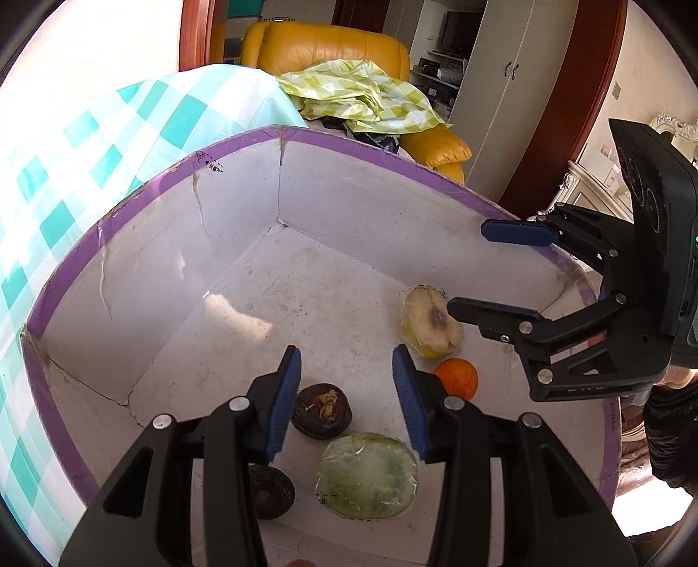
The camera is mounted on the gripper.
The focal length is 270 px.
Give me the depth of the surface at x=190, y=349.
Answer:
18.2 cm.
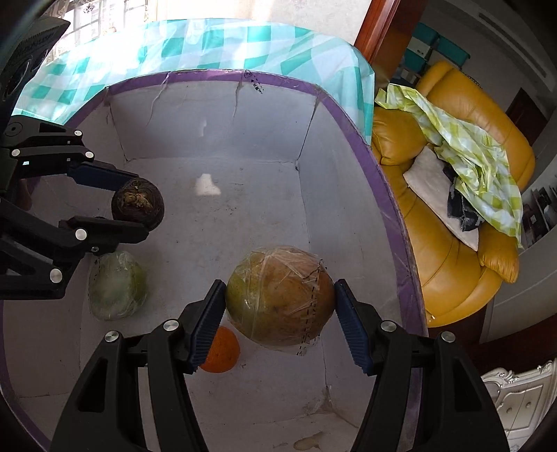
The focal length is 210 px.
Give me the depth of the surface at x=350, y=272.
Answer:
14.8 cm.
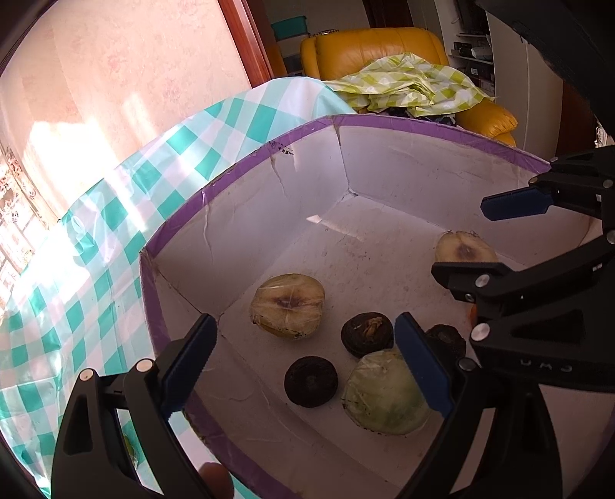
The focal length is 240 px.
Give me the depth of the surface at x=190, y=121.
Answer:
43.5 cm.
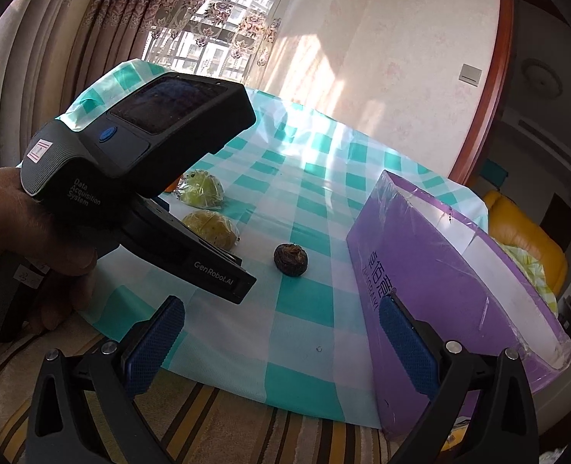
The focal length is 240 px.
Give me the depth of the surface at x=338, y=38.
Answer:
92.9 cm.
